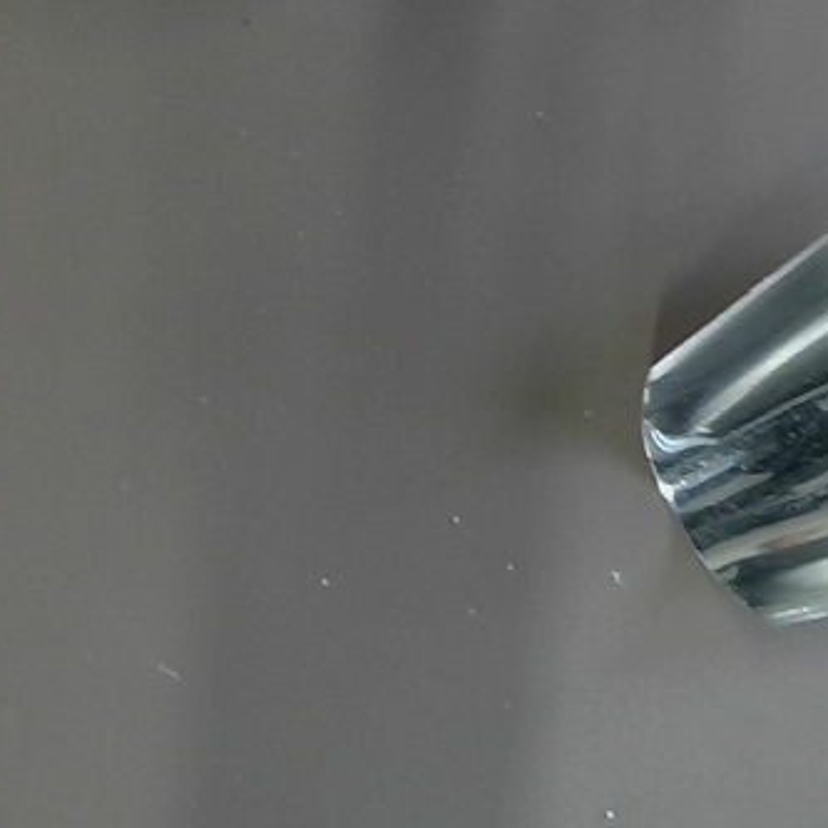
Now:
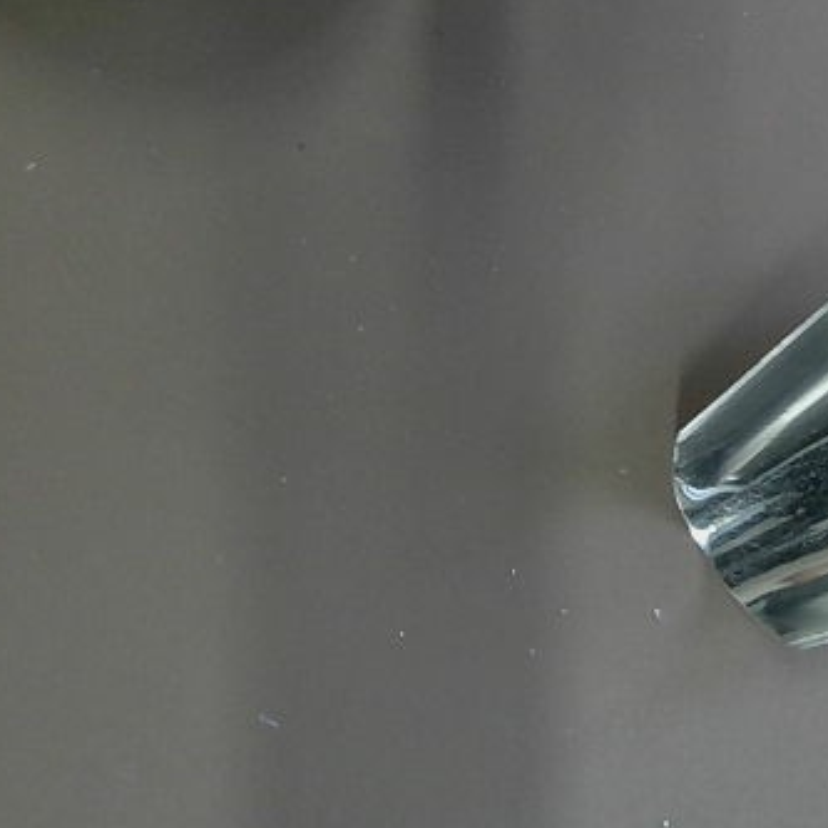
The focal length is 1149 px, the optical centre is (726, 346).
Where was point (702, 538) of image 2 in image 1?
[671, 494]
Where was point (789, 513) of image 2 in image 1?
[772, 472]
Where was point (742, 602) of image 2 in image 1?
[711, 569]
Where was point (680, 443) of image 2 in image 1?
[650, 385]
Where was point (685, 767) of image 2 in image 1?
[636, 752]
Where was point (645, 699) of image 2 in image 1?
[596, 673]
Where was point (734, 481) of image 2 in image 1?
[709, 433]
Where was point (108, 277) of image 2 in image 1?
[18, 156]
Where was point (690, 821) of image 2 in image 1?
[638, 814]
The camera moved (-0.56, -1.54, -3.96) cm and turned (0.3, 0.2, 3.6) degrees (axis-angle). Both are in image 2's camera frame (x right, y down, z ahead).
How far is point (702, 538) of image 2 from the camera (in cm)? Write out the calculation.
Match in image 1: (671, 494)
Lens distortion: small
Without the rotation = (671, 494) rotated by (-0.3, -0.2, -3.6) degrees = (677, 503)
Shift in y = 503 - 538 = -35 px
Pixels from centre = 503 - 346 = 157 px
Depth = (focal length * move down - pixels from centre * move ahead) / shift = (1149 * (-1.54) - 157 * (-3.96)) / (-35) = (-1769.46 - (-621.72)) / (-35) = -1147.74 / (-35) = 32.8 cm
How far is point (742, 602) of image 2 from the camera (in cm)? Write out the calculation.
Match in image 1: (711, 569)
Lens distortion: small
Without the rotation = (711, 569) rotated by (-0.3, -0.2, -3.6) degrees = (721, 576)
Shift in y = 576 - 602 = -26 px
Pixels from centre = 576 - 346 = 230 px
Depth = (focal length * move down - pixels from centre * move ahead) / shift = (1149 * (-1.54) - 230 * (-3.96)) / (-26) = (-1769.46 - (-910.8)) / (-26) = -858.66 / (-26) = 33.0 cm
